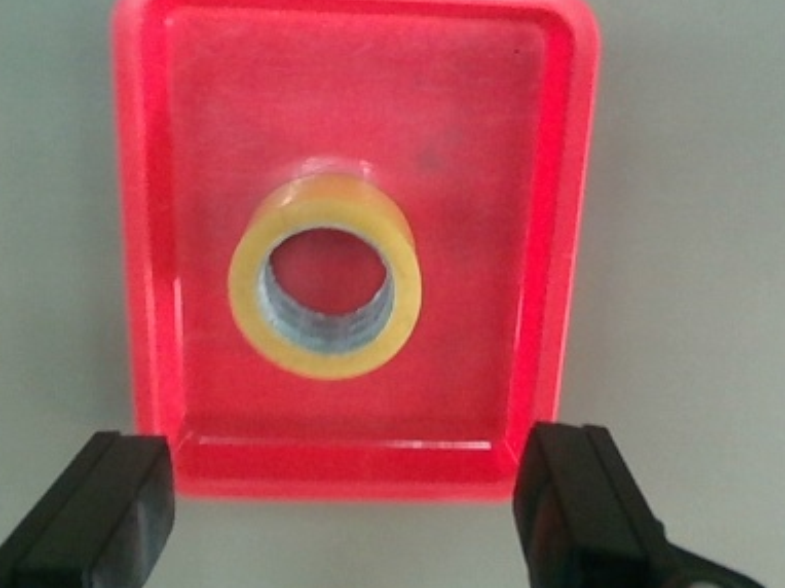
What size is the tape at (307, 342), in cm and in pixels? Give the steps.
True size ≈ 12.2 cm
Opposite edges: (324, 173), (324, 379)
Size in the image = 379 − 173 = 206 px
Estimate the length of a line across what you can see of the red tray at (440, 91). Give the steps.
True size ≈ 26.5 cm
Opposite edges: (123, 228), (575, 243)
Size in the image = √((575 − 123)² + (243 − 228)²) = 452 px
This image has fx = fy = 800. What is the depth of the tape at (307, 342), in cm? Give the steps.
Depth = focal length × true size ÷ size in the image = 800 × 12.2 ÷ 206 = 47.4 cm
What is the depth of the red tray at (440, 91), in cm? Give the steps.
Depth = focal length × true size ÷ size in the image = 800 × 26.5 ÷ 452 = 46.9 cm
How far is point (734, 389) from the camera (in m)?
0.537
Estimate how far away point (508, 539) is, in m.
0.566
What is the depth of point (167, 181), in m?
0.473
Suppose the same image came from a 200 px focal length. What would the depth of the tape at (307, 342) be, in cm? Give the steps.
Depth = focal length × true size ÷ size in the image = 200 × 12.2 ÷ 206 = 11.8 cm
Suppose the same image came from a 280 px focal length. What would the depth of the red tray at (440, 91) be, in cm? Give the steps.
Depth = focal length × true size ÷ size in the image = 280 × 26.5 ÷ 452 = 16.4 cm
